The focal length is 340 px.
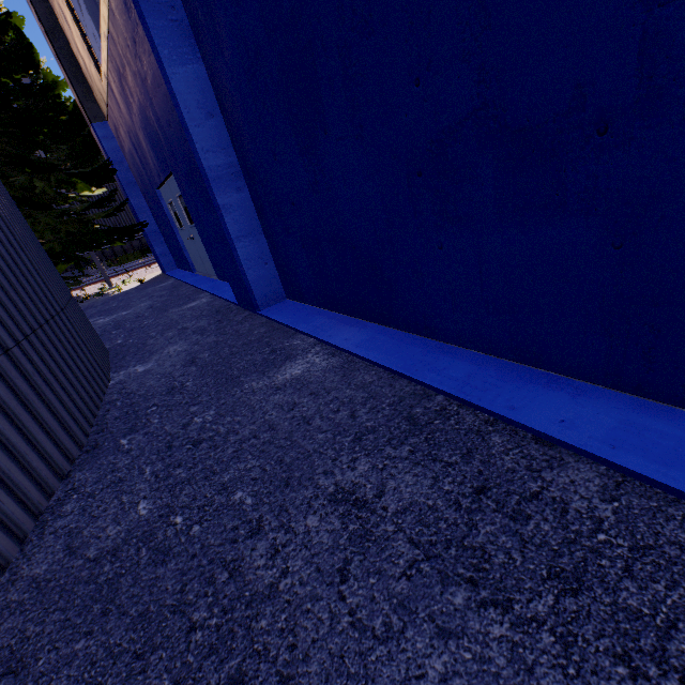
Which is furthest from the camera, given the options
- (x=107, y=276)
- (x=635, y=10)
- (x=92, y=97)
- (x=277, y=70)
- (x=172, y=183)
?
(x=107, y=276)

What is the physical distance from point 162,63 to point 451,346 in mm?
4398

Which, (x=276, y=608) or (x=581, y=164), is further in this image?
(x=581, y=164)

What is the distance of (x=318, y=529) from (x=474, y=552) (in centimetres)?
71

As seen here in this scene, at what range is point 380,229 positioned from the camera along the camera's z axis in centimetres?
282

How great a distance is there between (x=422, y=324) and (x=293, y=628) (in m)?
2.23

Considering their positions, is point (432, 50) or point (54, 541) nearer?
point (432, 50)

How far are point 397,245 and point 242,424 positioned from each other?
1857 millimetres

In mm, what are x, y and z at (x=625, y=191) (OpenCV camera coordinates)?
(1206, -645, 1459)

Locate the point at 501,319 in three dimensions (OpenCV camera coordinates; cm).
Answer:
(105, -15, 226)

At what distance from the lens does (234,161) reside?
4.44m

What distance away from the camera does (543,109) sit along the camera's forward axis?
1.57 metres

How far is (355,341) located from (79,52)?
513 inches

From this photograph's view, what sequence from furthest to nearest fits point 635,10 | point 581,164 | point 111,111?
point 111,111
point 581,164
point 635,10

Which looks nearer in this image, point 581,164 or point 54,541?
point 581,164

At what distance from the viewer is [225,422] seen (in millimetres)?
2719

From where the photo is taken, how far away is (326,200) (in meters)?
3.25

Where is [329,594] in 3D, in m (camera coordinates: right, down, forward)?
(-0.05, 1.01, 1.38)

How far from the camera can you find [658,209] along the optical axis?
140 centimetres

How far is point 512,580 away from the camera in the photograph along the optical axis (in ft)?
4.12

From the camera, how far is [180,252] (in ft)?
36.6

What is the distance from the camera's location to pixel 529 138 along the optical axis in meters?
1.66

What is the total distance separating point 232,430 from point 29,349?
6.10 feet
